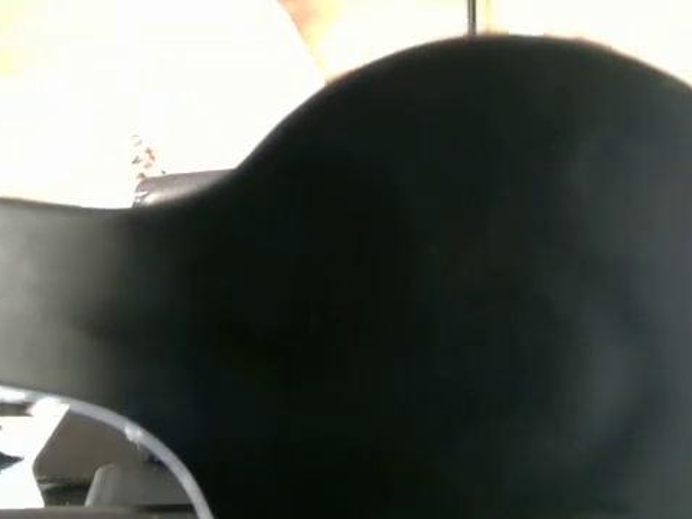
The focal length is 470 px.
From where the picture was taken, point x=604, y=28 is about 25.3 cm away.
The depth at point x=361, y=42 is 32.2 cm.
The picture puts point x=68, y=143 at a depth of 50.7 cm.
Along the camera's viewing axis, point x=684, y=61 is 24.0 cm out.
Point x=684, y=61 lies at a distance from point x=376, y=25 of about 17.1 cm.
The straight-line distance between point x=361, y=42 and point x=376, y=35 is 1.2 cm.
